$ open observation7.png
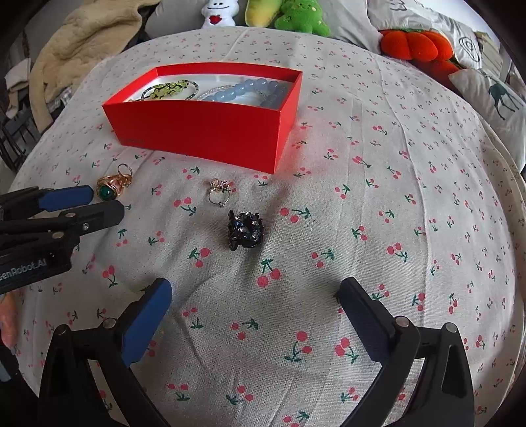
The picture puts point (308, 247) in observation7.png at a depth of 0.12 metres.
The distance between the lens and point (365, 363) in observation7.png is 0.08 metres.
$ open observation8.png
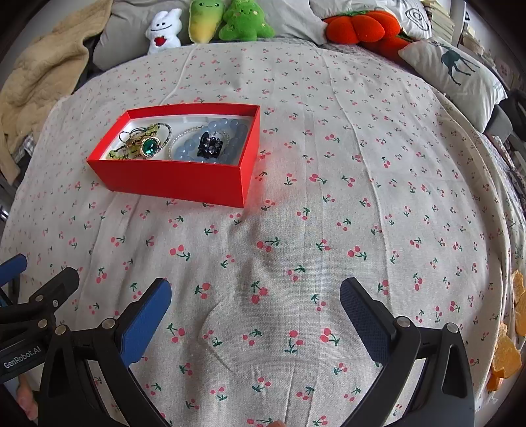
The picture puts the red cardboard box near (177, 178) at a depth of 0.16 metres.
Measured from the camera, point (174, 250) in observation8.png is 0.17 metres away.
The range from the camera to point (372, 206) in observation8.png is 0.18 metres.
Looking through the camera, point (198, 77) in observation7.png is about 0.17 metres away.
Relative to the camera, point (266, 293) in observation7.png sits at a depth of 0.11 metres.
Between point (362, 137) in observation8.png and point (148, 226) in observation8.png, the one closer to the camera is point (148, 226) in observation8.png.
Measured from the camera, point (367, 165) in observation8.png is 0.21 metres away.
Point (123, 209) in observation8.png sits 0.19 metres from the camera.
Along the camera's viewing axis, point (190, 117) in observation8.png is 0.20 metres out.
